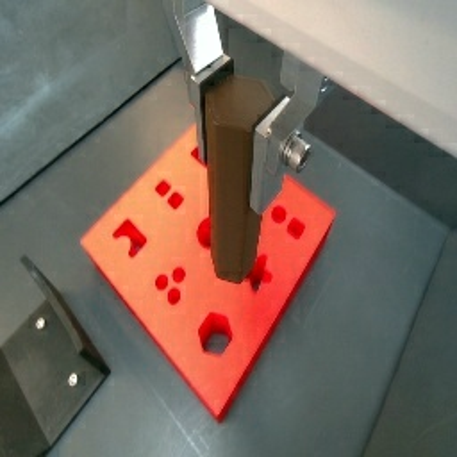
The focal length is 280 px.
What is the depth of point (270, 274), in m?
0.319
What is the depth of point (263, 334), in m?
0.289
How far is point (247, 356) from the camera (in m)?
0.281
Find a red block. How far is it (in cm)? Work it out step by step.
Position in the image: (152, 245)
Edges: (106, 214), (281, 315)
Span in pixels = √((281 - 106)² + (315 - 214)²) = 202 px
Actual span ≈ 23.5 cm
Distance = focal length · actual span / span in pixels = 280 · 23.5 / 202 = 32.6 cm
